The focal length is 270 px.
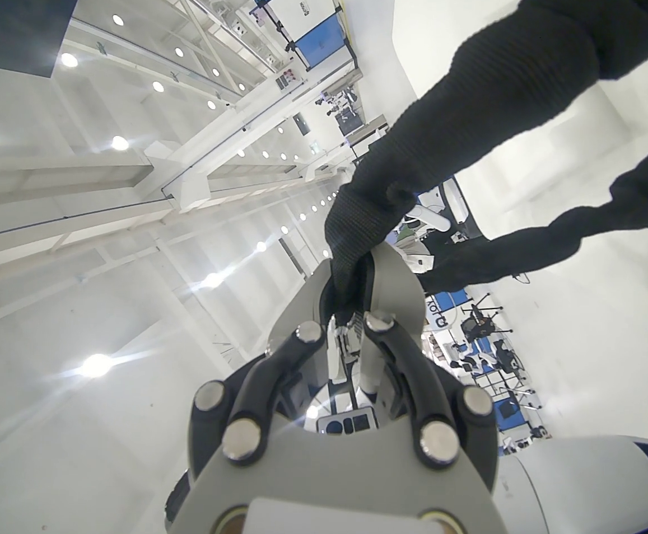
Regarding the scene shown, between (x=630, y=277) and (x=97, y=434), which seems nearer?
(x=630, y=277)

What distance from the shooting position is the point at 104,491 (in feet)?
10.79

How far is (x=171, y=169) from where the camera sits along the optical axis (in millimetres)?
5385

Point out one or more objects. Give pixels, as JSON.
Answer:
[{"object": "black cable", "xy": [475, 87]}]

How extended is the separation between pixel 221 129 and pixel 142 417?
17.813 feet

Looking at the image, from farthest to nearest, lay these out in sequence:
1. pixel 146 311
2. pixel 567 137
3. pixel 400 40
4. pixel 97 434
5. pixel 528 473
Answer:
1. pixel 146 311
2. pixel 97 434
3. pixel 400 40
4. pixel 528 473
5. pixel 567 137

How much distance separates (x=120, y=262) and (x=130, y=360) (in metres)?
1.63

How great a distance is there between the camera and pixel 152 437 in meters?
3.97

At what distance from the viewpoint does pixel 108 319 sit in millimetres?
4122

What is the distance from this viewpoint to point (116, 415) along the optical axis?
12.240ft

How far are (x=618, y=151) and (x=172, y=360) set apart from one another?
549.5 centimetres

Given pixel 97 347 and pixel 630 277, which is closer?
pixel 630 277

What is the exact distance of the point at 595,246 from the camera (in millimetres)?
307

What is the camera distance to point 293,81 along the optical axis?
5.41m

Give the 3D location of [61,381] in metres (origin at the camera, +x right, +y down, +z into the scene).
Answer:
(-3.437, 1.511, 3.392)

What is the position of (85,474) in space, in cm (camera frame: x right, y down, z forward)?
(-302.6, 265.2, 321.6)

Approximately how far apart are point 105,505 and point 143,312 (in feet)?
8.81

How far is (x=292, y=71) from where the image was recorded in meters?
5.38
